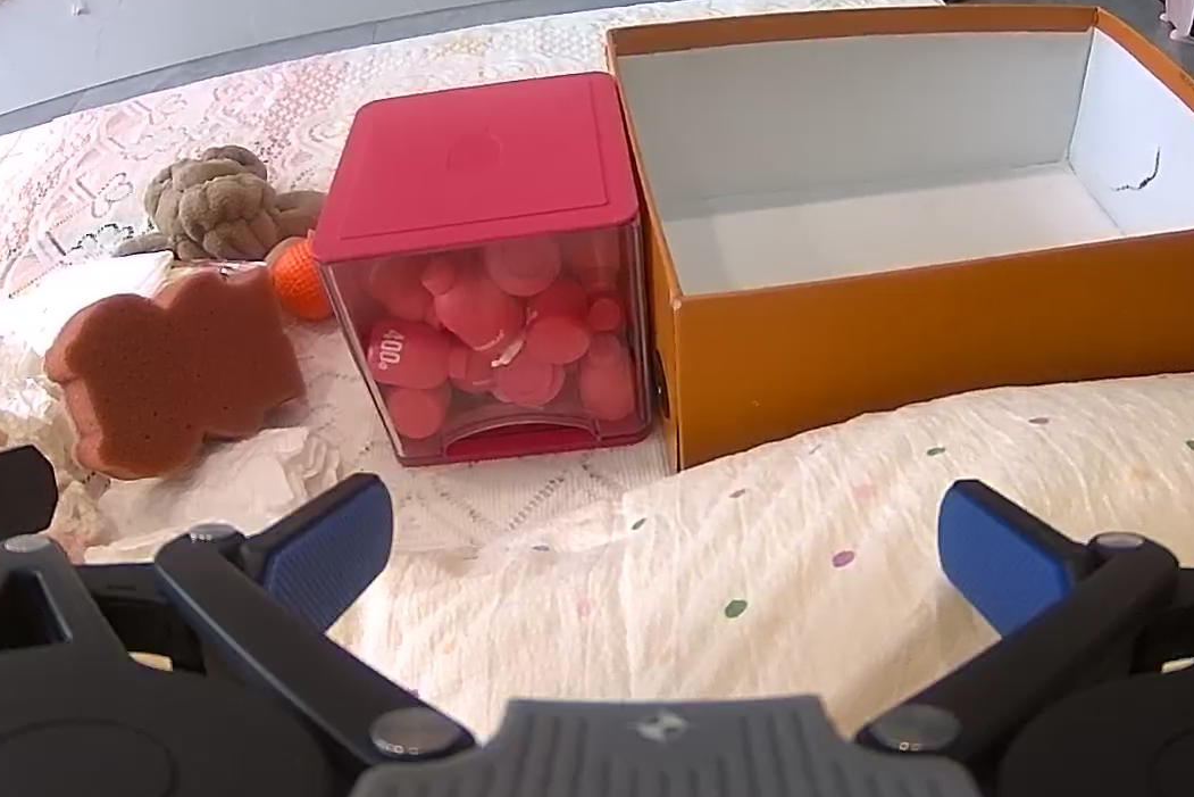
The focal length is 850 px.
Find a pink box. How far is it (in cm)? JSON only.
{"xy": [476, 247], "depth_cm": 28.3}
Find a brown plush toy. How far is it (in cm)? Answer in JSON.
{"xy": [211, 206], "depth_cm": 39.0}
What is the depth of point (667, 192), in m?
0.46
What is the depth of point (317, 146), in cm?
55.2
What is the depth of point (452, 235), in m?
0.28
